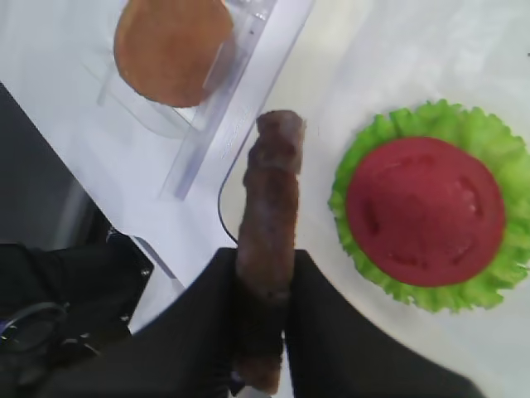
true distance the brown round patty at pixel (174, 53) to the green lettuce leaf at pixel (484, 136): 0.214 m.
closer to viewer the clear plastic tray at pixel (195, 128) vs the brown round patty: The brown round patty.
